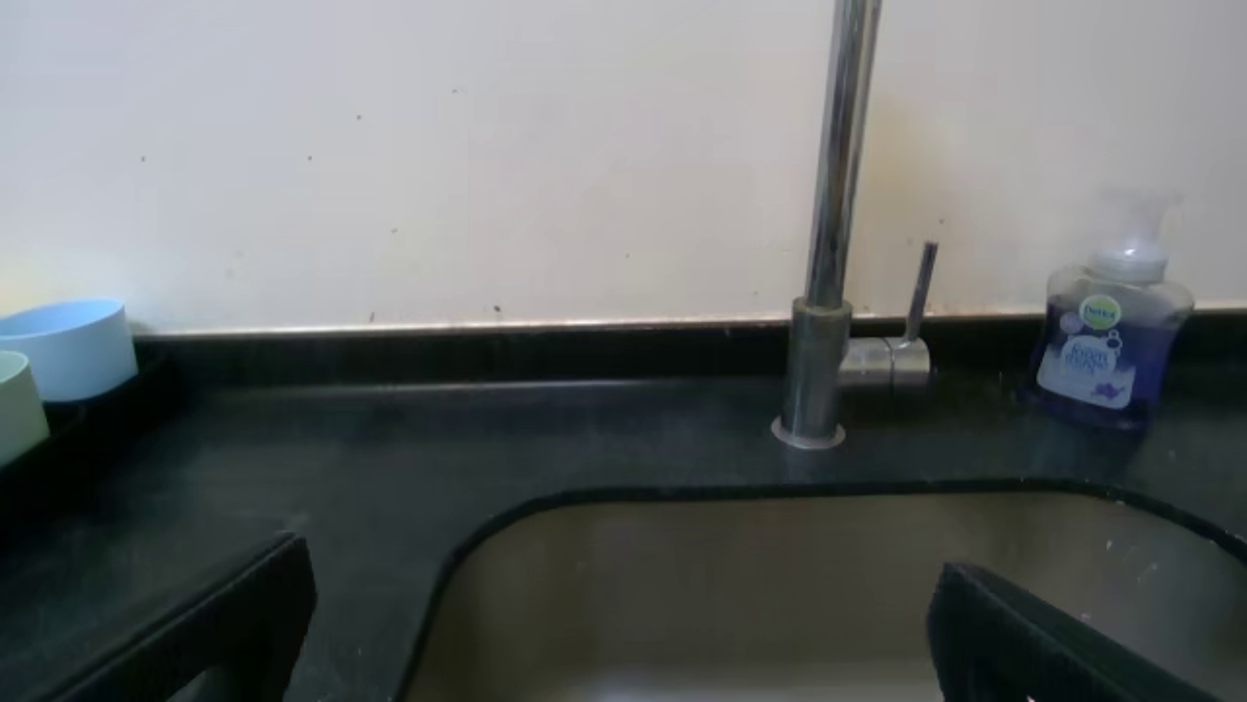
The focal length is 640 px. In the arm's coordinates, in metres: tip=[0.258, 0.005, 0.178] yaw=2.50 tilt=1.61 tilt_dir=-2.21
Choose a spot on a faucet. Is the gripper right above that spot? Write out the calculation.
Faucet: at (832, 361)
Where the gripper would land: below the picture
Gap right in the picture ≈ 0.117 m
Gap up in the picture ≈ 0.282 m
Picture right, in the arm's axes = (cos(yaw), sin(yaw)) = (cos(2.50), sin(2.50)) = (-0.801, 0.598)
Picture up, in the arm's axes = (-sin(yaw), cos(yaw)) = (-0.598, -0.801)
Move = gap right * picture right + gap up * picture up = 0.117 * (-0.801, 0.598) + 0.282 * (-0.598, -0.801) = (-0.262, -0.156) m
Goal = tip + move = (0.258, 0.005) + (-0.262, -0.156) = (-0.004, -0.151) m
Distance to move = sqrt((-0.262)^2 + (-0.156)^2) = 0.305 m
Lined up (within 0.02 m)? 0.305 >= 0.02, so no
